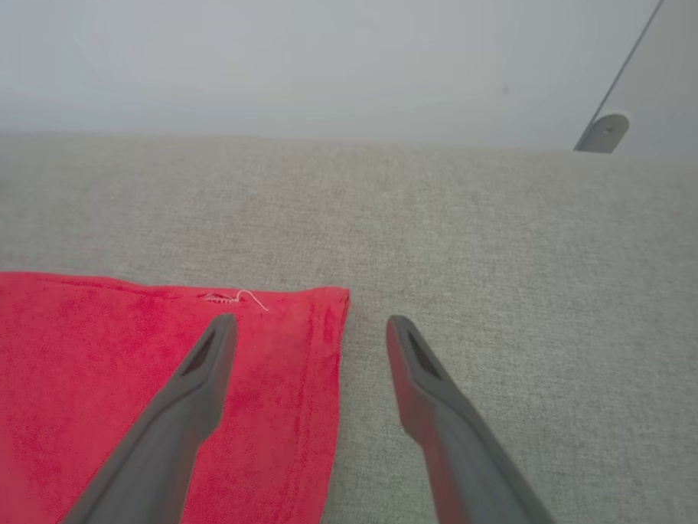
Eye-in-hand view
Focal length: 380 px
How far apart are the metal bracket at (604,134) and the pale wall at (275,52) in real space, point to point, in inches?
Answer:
About 16.2 in apart.
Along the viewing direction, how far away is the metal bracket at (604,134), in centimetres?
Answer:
About 49.9 cm from the camera.
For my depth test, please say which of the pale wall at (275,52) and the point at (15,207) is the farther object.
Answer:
The pale wall at (275,52), by depth.
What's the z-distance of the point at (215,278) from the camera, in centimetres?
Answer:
About 21.3 cm.
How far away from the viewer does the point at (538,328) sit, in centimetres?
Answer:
Looks like 20.6 cm.
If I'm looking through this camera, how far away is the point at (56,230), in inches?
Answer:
9.2 in from the camera.
